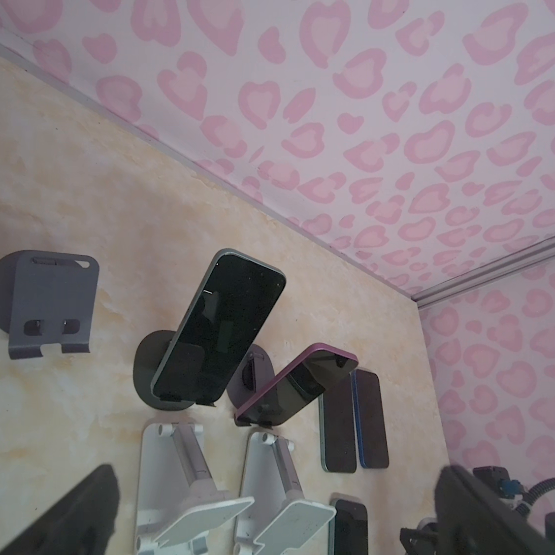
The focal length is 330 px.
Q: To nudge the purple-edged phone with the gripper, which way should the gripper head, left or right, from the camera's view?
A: right
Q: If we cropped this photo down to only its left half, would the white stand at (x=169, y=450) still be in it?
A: yes
